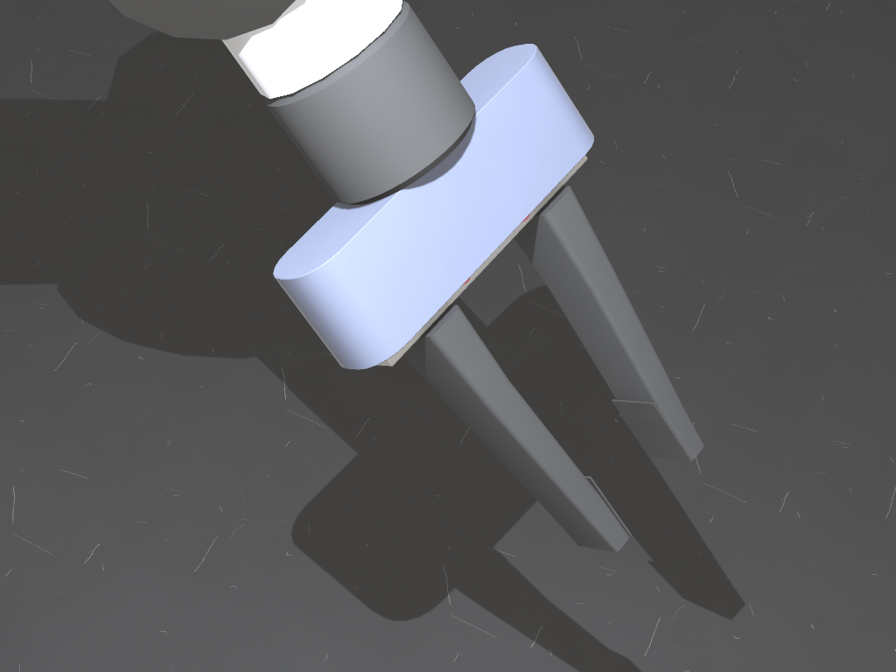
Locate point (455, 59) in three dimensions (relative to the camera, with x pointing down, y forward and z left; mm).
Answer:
(-175, 1189, -5)

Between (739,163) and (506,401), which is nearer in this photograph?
(506,401)

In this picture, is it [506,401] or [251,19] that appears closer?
[251,19]

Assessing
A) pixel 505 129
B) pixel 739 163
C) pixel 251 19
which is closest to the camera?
pixel 251 19

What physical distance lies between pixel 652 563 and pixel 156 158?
39.8 centimetres

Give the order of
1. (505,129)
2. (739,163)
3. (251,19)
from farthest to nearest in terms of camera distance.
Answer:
(739,163) → (505,129) → (251,19)

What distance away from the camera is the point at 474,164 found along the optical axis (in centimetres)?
64.4

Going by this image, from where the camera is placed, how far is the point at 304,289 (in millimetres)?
619

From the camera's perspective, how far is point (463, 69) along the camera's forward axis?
118.1 cm

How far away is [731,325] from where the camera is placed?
3.390ft

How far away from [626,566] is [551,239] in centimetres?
28.6

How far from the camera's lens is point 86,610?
2.897ft

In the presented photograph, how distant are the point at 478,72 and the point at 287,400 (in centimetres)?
34.2

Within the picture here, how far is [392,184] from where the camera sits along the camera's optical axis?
622 millimetres

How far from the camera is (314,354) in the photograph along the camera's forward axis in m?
1.00

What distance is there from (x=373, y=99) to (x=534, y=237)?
0.10 metres

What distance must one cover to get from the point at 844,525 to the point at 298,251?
411 mm

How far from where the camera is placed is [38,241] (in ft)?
3.47

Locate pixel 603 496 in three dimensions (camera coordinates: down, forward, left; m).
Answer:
(0.059, 0.687, -0.057)

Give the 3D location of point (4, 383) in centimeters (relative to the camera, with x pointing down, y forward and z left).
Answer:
(2.5, 98.0, 23.2)

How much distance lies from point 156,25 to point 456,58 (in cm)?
60.5

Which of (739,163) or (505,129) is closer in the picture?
(505,129)

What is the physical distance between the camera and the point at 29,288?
103.0cm
